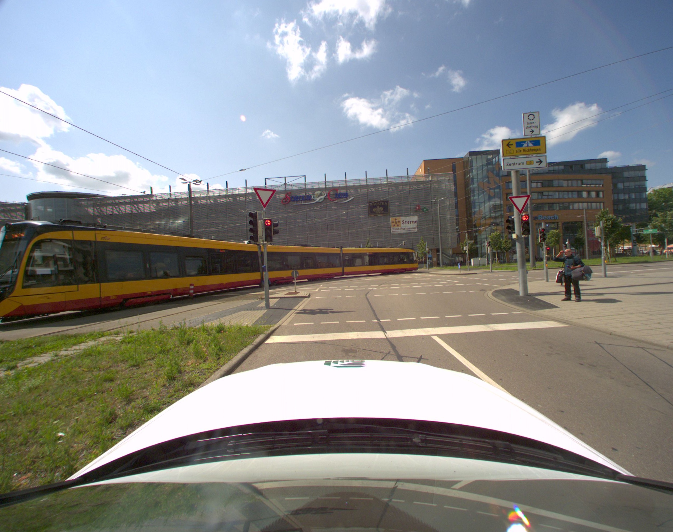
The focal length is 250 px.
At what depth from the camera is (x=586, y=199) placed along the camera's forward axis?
230 ft

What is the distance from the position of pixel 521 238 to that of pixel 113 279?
8296 cm

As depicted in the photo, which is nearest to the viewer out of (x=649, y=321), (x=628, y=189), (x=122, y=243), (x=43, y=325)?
(x=649, y=321)

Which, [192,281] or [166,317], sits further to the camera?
[192,281]

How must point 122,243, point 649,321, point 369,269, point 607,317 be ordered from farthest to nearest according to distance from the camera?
point 369,269
point 122,243
point 607,317
point 649,321

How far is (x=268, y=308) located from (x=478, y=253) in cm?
6908

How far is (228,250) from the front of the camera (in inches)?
646

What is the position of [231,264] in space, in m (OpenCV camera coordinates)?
(-8.51, 0.03, 19.58)

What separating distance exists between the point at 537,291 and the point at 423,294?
472 centimetres

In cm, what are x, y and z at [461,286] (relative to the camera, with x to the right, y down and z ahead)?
(698, 125, 1459)

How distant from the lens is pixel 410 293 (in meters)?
12.2

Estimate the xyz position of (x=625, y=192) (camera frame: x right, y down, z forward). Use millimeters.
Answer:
(84190, -21071, 74574)

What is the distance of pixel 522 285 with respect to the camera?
1356 cm

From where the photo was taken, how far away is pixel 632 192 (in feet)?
246

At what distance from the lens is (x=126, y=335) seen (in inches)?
218

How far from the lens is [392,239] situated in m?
64.3

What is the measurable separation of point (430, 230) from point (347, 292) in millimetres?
56304

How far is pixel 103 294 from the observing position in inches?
381

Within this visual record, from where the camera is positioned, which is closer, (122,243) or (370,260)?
(122,243)

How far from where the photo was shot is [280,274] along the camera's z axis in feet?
69.6

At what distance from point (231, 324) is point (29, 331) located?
5816 mm

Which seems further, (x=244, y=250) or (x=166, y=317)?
(x=244, y=250)

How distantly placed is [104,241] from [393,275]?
77.6 ft
